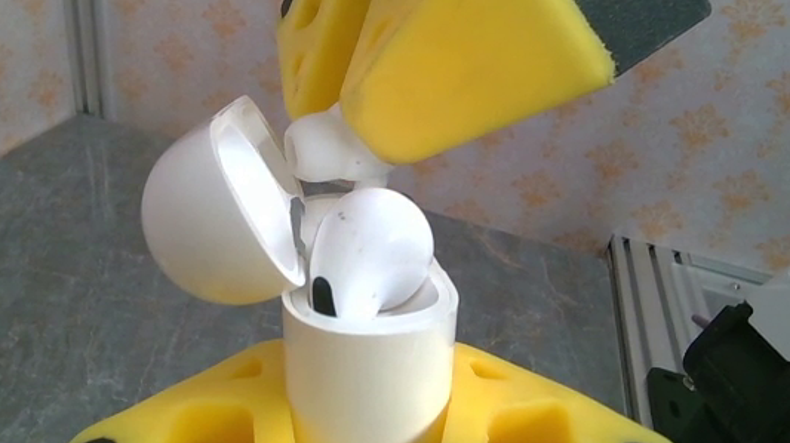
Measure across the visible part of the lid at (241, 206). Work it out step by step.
Physical size: about 2.3 cm
Opposite edges: (153, 253), (294, 179)
Size in the image = sqrt((294 - 153)^2 + (253 - 179)^2) = 159 px
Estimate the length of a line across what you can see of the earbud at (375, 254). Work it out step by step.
Physical size: about 1.7 cm
Opposite edges: (311, 254), (433, 254)
Size in the image = 433 - 311 = 122 px
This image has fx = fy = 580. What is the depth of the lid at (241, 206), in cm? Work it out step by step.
Distance from the camera = focal length * physical size / size in the image = 580 * 2.3 / 159 = 8.4 cm
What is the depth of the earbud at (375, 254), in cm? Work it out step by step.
Distance from the camera = focal length * physical size / size in the image = 580 * 1.7 / 122 = 8.1 cm
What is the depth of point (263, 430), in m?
0.072
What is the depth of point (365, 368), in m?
0.070
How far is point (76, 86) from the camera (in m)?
0.804
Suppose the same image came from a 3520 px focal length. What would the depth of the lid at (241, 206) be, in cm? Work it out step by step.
Distance from the camera = focal length * physical size / size in the image = 3520 * 2.3 / 159 = 50.9 cm
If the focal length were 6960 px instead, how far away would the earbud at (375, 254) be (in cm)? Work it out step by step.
Distance from the camera = focal length * physical size / size in the image = 6960 * 1.7 / 122 = 97.0 cm
